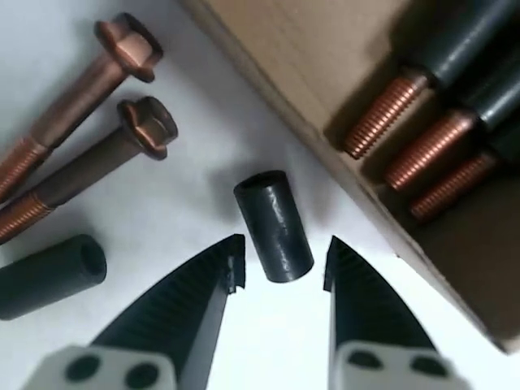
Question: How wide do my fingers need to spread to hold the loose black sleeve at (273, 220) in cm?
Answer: Approx. 1.8 centimetres

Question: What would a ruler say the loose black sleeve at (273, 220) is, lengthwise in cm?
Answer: Approx. 3.8 centimetres

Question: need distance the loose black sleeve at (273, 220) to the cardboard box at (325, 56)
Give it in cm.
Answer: Approx. 5.5 centimetres

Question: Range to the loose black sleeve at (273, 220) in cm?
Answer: Approx. 11.9 centimetres

